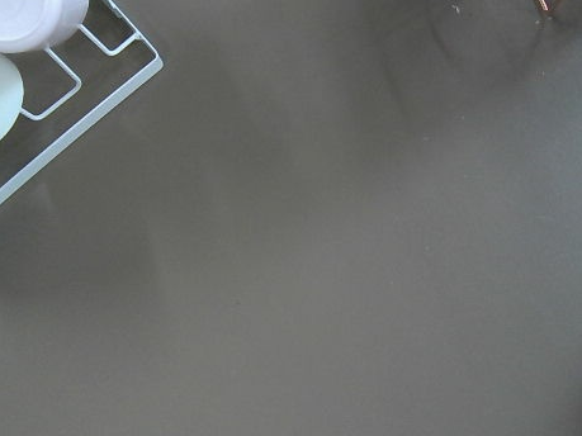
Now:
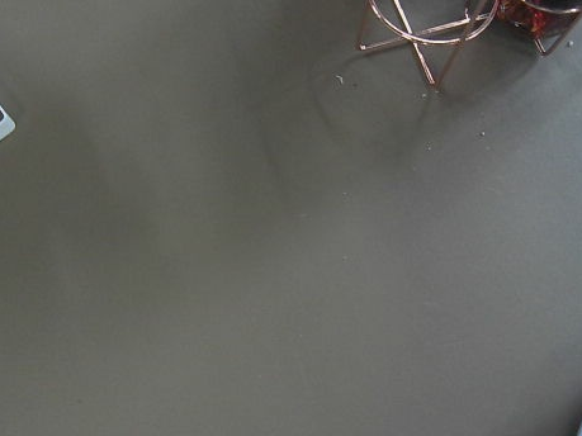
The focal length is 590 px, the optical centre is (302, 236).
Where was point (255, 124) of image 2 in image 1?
[378, 55]
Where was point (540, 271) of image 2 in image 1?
out of view
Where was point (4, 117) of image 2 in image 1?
[156, 56]
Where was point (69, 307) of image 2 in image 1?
[222, 221]
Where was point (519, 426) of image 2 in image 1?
out of view
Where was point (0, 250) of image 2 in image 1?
[160, 173]
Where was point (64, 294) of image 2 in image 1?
[217, 211]
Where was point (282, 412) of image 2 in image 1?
[410, 311]
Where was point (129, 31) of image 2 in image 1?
out of view
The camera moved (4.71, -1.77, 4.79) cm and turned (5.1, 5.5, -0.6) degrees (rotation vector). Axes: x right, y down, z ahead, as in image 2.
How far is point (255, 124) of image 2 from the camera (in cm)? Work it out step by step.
Match in image 1: (378, 55)
Lens distortion: small
With the camera's turn undone = (378, 55) rotated by (-5.1, -5.5, 0.6) degrees = (321, 113)
Disparity in x = 321 − 255 = 66 px
Pixels from centre = 321 − 302 = 19 px
Depth = (focal length × move right − pixels from centre × move ahead) / disparity = (590 × 4.71 − 19 × 4.79) / 66 = (2778.9 − 91.01) / 66 = 2687.89 / 66 = 40.7 cm
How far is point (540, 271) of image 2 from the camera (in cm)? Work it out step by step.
Match in image 1: out of view, so can't triangulate
Estimated depth ≈ 38.6 cm
